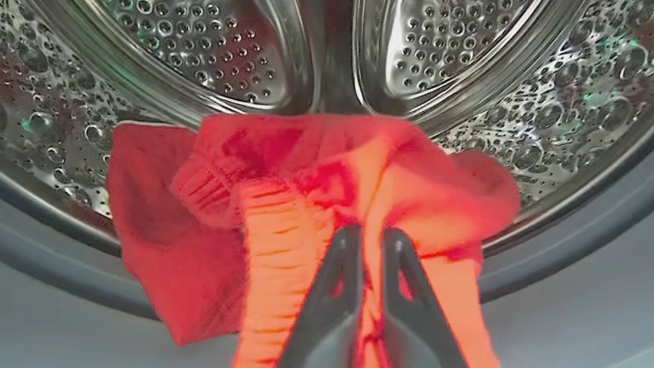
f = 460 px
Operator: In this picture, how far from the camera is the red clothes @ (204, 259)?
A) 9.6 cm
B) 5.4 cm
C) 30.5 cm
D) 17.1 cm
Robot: D
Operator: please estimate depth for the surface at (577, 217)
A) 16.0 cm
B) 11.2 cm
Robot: A
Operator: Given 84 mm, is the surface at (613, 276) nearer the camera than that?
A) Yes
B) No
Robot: B
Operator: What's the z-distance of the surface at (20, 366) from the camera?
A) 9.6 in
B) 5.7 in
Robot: B
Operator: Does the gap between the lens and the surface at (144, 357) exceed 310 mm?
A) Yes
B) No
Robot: B
